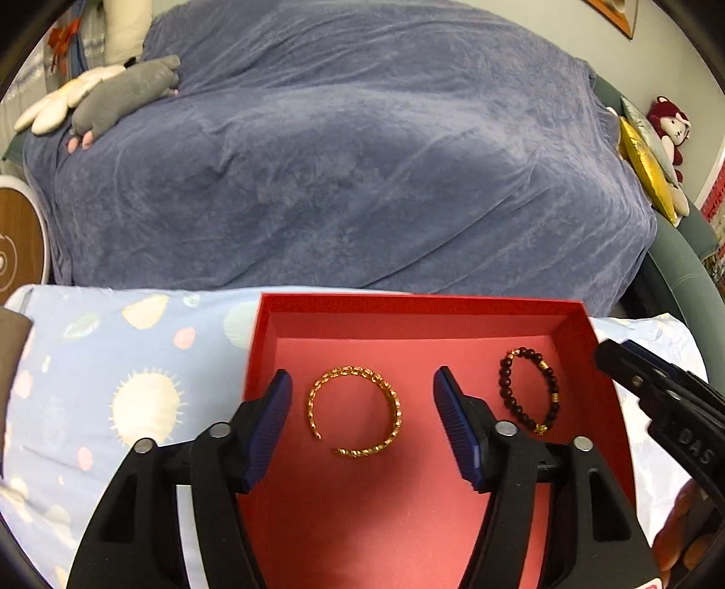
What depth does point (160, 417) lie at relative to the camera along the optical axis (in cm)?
14.0

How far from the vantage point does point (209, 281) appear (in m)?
0.664

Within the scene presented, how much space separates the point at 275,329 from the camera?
17.8cm

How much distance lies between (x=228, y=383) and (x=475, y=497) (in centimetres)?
17.7

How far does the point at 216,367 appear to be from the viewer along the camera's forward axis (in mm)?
170

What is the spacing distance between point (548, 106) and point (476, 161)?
2.104 ft

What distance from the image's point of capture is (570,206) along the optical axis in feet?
1.832

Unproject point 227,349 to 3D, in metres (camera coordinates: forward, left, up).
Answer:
(0.179, 0.096, -0.031)

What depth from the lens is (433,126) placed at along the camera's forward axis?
0.505m

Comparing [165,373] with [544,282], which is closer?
[165,373]

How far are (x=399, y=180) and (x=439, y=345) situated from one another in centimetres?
43.8

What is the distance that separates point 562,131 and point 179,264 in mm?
1306

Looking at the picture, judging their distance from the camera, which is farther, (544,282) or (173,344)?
(544,282)

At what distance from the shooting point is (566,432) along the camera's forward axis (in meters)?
0.161

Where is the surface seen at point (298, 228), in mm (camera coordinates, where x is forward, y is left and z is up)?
(593, 144, 168)

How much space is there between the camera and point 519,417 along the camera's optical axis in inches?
6.55

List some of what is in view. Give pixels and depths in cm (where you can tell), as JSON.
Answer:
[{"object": "red box", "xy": [422, 305], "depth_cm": 16.9}, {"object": "desk", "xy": [113, 363]}, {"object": "gold bangle", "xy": [355, 411]}]

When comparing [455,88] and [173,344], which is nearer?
[173,344]
